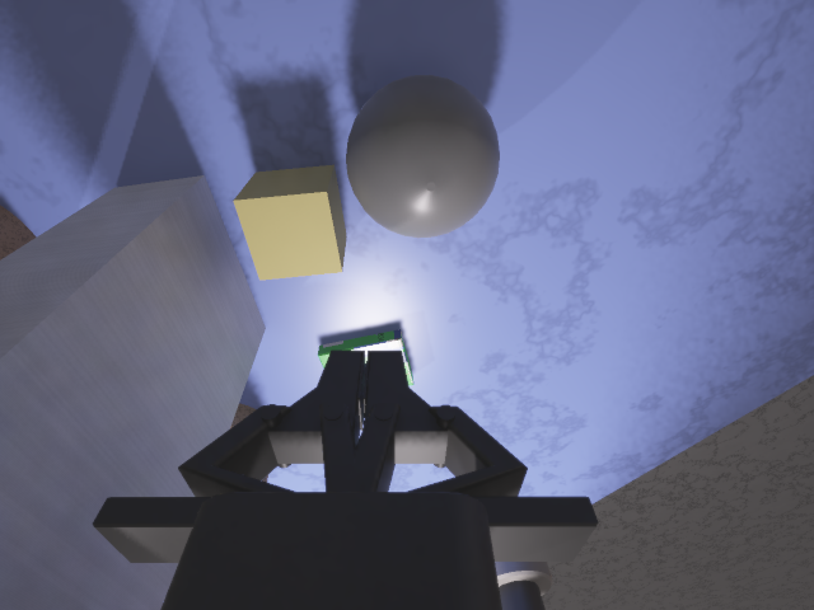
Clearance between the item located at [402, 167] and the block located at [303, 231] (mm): 10 mm
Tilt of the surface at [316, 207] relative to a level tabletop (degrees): 0°
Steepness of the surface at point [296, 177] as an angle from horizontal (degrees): 90°
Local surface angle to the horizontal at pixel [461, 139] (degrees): 36°
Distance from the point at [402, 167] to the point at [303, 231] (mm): 61 mm
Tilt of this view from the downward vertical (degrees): 35°
